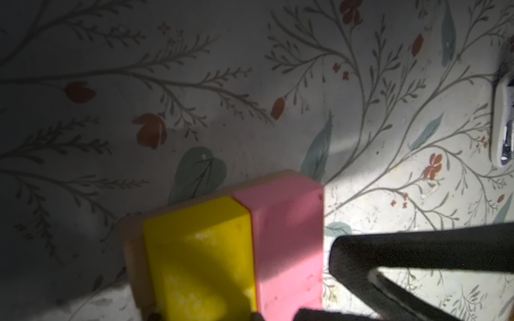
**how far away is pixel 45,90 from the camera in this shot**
75 millimetres, roughly.

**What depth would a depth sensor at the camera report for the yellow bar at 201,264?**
The yellow bar at 201,264 sits about 82 millimetres away.

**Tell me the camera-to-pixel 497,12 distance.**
Its depth is about 191 millimetres.

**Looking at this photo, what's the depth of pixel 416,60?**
The depth is 163 millimetres.

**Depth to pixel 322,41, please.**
127 millimetres, roughly.

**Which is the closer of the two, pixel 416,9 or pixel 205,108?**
Closer: pixel 205,108

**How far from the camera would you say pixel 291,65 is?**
I'd say 122 millimetres.

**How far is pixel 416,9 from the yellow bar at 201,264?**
Around 148 millimetres.

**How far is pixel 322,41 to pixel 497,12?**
Just about 126 millimetres.

